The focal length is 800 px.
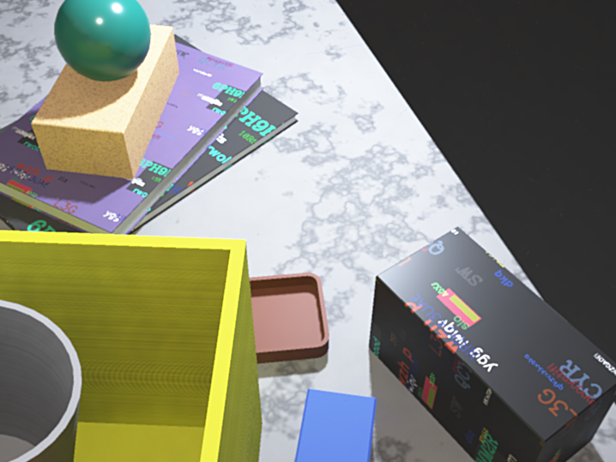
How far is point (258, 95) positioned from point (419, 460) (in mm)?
340

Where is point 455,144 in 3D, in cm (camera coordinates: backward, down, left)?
(-189.6, -20.5, -34.8)

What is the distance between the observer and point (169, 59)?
2.082 feet

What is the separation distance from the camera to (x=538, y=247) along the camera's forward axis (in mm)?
1685

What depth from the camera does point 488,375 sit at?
1.367 ft

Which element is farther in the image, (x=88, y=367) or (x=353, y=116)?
(x=353, y=116)

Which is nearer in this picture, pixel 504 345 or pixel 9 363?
pixel 9 363

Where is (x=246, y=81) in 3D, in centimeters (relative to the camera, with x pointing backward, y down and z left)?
(-66.0, -12.3, 5.0)

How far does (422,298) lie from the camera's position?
1.475 ft

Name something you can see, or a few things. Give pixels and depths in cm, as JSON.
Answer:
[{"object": "box", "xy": [106, 114], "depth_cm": 56.2}, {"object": "ball", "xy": [102, 33], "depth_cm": 53.7}]

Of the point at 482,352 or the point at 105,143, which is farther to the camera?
the point at 105,143

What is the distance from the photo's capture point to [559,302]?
159.0cm

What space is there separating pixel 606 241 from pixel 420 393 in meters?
1.340

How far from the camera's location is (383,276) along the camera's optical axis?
18.12 inches

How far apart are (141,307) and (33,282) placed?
0.169 feet

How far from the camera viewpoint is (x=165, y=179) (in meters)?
0.591

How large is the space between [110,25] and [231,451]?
326mm

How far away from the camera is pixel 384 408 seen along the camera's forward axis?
1.605 feet
